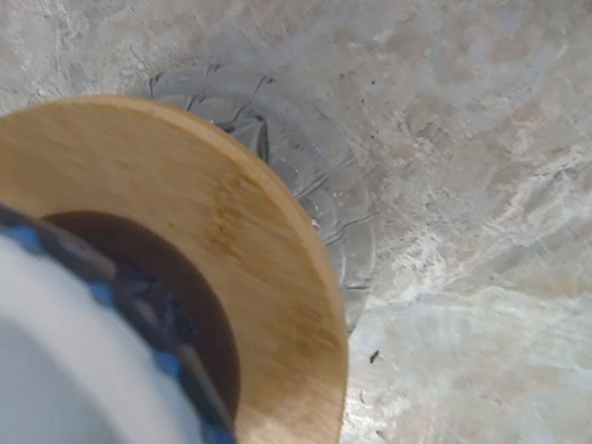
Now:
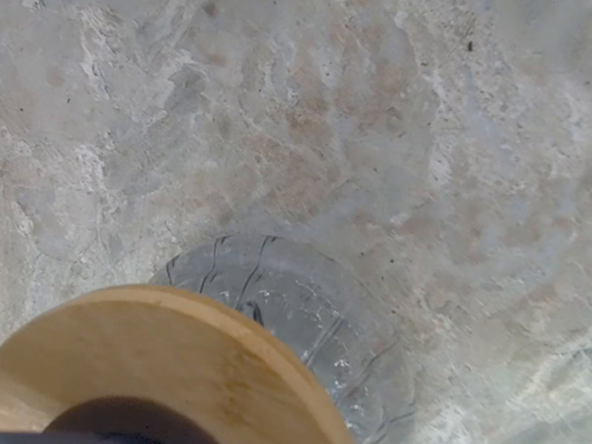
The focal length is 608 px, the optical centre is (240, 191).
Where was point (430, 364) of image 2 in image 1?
[407, 190]
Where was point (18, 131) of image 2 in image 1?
out of view
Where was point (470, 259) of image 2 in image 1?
[455, 78]
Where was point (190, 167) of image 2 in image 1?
out of view
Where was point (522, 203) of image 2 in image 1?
[512, 16]
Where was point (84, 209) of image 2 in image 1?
[41, 34]
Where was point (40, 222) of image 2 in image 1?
out of view
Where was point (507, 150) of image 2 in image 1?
out of view
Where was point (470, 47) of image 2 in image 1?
out of view
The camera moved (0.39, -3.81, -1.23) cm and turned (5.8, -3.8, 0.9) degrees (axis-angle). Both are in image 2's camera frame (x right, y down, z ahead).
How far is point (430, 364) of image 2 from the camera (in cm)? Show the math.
In image 1: (407, 190)
Lens distortion: small, but non-square pixels can throw off triangulation
Depth by eye ≈ 21.6 cm
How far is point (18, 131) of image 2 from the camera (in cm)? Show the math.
In image 1: out of view, so can't triangulate
Depth by eye ≈ 25.8 cm
